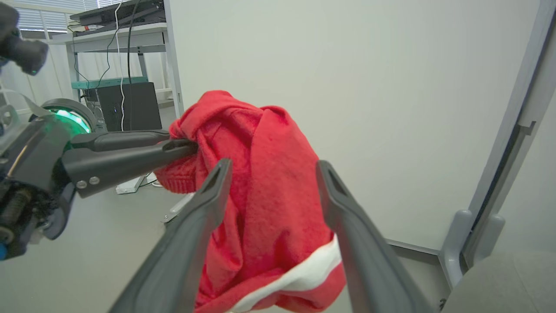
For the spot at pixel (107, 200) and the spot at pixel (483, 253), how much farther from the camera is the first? approx. 444 mm
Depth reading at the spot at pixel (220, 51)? approx. 679 mm
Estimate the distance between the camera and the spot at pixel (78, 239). approx. 790 mm
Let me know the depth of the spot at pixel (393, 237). approx. 687 mm
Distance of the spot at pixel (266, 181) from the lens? approx. 124 mm
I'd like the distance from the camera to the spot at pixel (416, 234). approx. 658 mm
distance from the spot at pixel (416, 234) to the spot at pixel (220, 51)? approx. 856 mm
